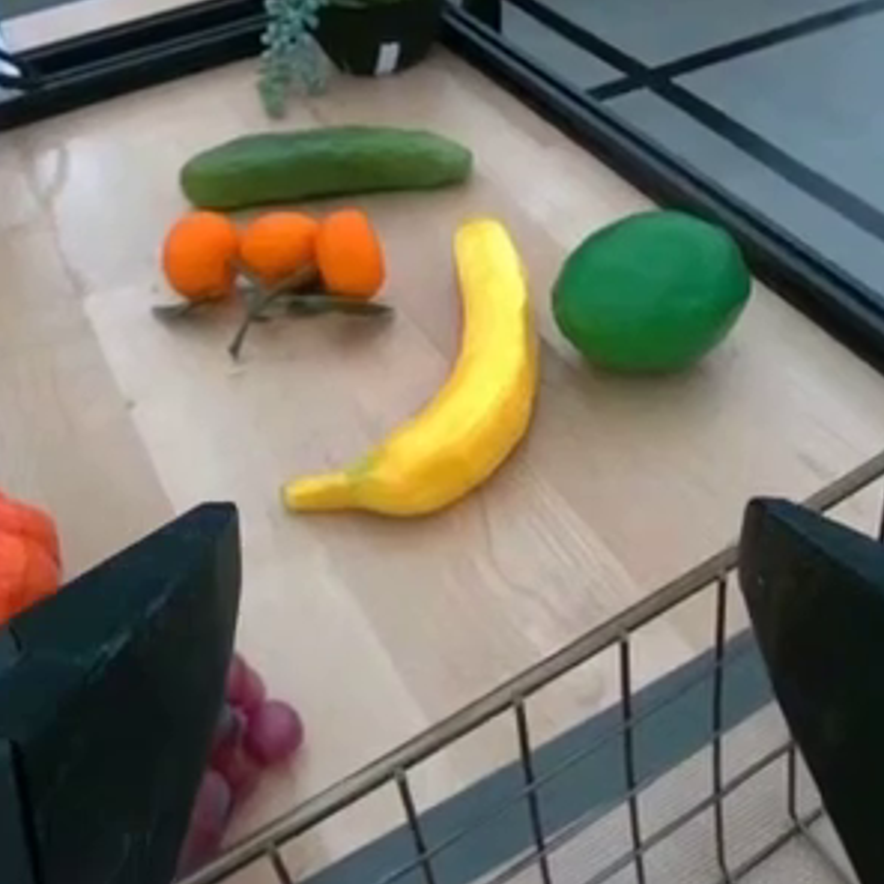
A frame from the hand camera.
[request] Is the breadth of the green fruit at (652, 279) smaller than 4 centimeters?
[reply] No.
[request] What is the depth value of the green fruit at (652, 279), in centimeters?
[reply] The green fruit at (652, 279) sits about 39.5 centimeters away.
